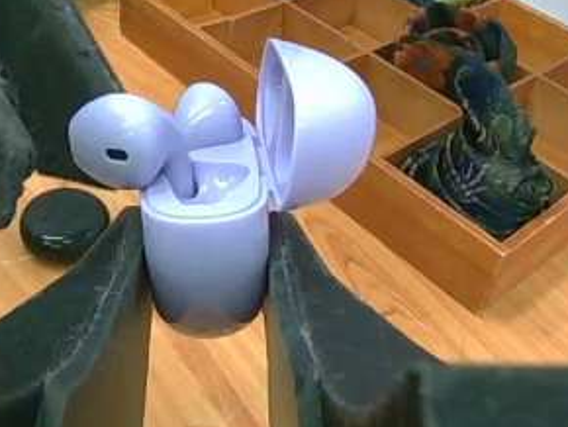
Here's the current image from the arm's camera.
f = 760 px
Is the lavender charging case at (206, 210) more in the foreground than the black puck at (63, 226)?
Yes

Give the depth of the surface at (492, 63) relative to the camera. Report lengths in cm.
50.3 cm.

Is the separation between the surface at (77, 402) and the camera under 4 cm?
No

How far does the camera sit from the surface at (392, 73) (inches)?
I'd estimate 20.3 in.

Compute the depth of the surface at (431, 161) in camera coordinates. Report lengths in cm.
Roughly 44.7 cm from the viewpoint.

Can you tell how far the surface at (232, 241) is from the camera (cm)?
Its depth is about 11.5 cm.

